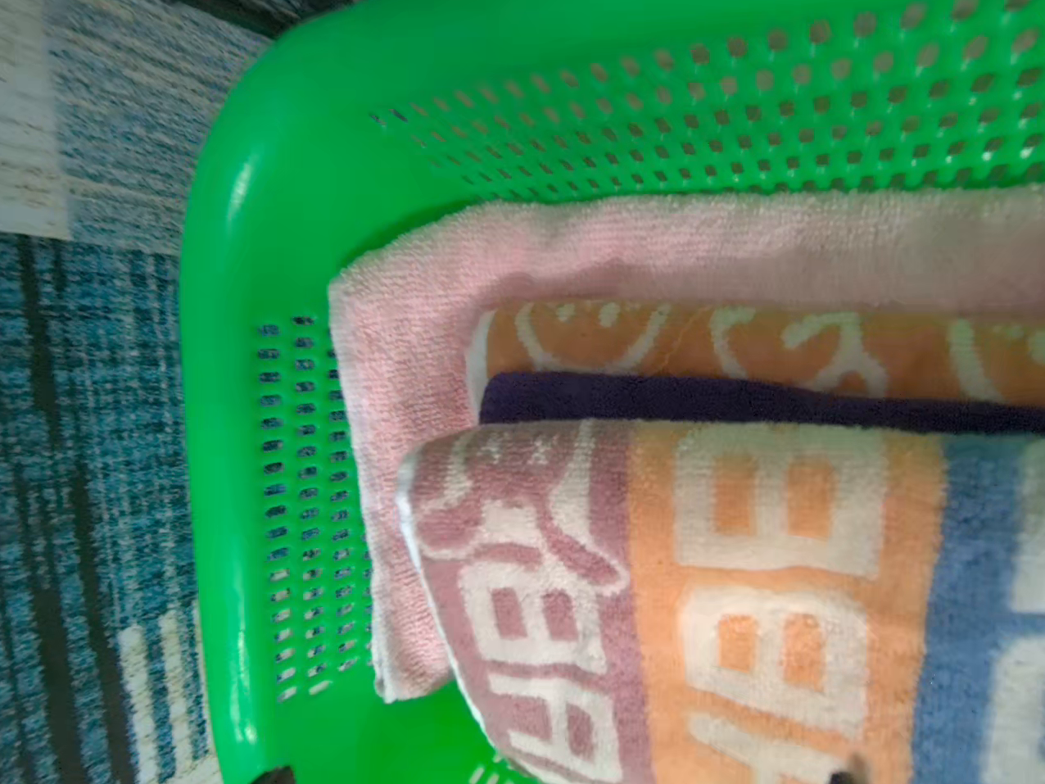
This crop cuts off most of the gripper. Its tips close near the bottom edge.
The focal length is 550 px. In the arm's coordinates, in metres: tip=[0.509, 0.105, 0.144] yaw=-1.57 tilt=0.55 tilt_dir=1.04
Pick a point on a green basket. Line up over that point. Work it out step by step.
Green basket: pixel (281, 86)
Going straight down, the gripper lands at: (650, 610)
Gap right in the image ≈ -0.098 m
Gap up in the image ≈ 0.123 m
Image right, in the arm's axes = (cos(yaw), sin(yaw)) = (cos(-1.57), sin(-1.57)) = (0.001, -1.000)
Image up, in the arm's axes = (-sin(yaw), cos(yaw)) = (1.000, 0.001)
Move = gap right × image right + gap up × image up = -0.098 × (0.001, -1.000) + 0.123 × (1.000, 0.001) = (0.123, 0.098) m
Goal = tip + move = (0.509, 0.105) + (0.123, 0.098) = (0.632, 0.203) m
Distance to move = √(0.123² + 0.098²) = 0.157 m
Lined up before the move (within 0.02 m)? 0.157 ≥ 0.02, so no
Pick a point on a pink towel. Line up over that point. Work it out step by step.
Pink towel: pixel (572, 247)
Going straight down, the gripper lands at: (650, 610)
Gap right in the image ≈ -0.042 m
Gap up in the image ≈ 0.088 m
Image right, in the arm's axes = (cos(yaw), sin(yaw)) = (cos(-1.57), sin(-1.57)) = (0.001, -1.000)
Image up, in the arm's axes = (-sin(yaw), cos(yaw)) = (1.000, 0.001)
Move = gap right × image right + gap up × image up = -0.042 × (0.001, -1.000) + 0.088 × (1.000, 0.001) = (0.088, 0.042) m
Goal = tip + move = (0.509, 0.105) + (0.088, 0.042) = (0.597, 0.147) m
Distance to move = √(0.088² + 0.042²) = 0.098 m
Lined up before the move (within 0.02 m)? 0.098 ≥ 0.02, so no
